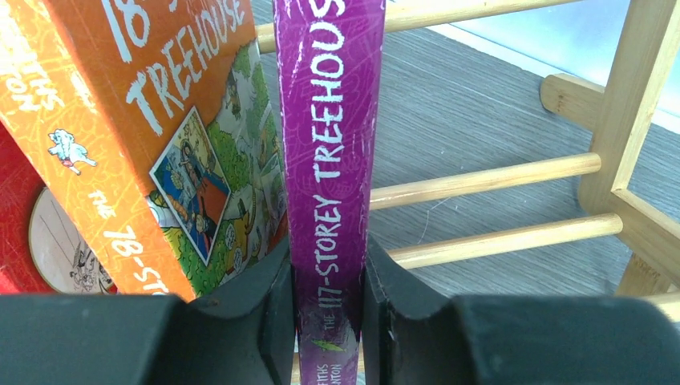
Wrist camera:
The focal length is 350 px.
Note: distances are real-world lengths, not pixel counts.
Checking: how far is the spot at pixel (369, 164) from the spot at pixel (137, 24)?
6.7 cm
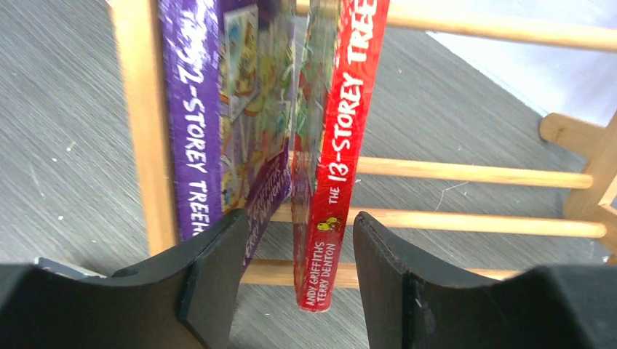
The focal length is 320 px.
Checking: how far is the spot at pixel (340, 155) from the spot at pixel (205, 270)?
6.4 cm
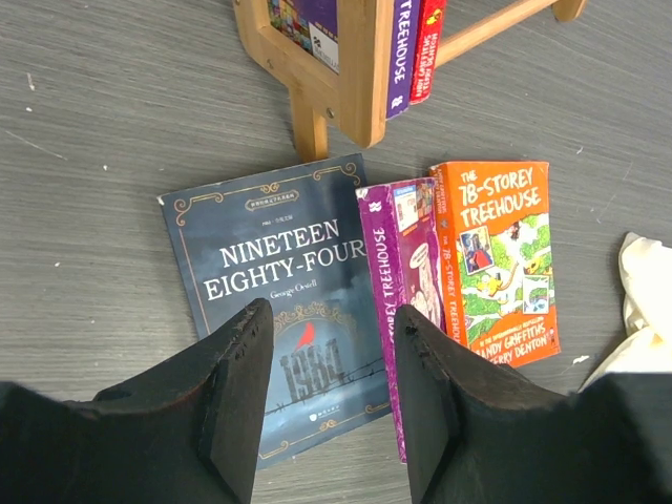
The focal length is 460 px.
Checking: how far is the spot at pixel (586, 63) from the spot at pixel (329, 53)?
38.6 cm
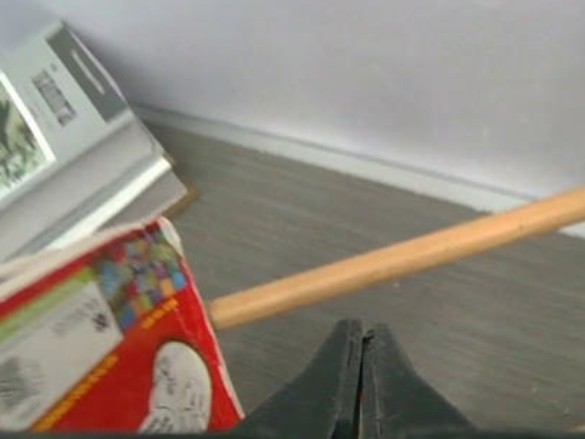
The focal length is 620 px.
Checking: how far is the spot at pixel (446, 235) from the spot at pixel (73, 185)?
28.3 cm
